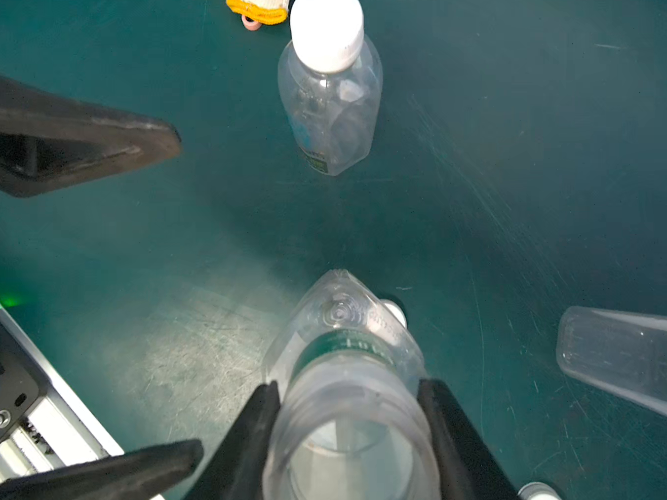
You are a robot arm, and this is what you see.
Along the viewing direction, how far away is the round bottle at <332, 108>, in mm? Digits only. 206
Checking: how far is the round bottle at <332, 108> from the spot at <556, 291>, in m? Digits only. 0.266
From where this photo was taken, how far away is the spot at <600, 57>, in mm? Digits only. 336
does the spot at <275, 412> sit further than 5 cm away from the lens yes
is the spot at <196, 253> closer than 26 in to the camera yes
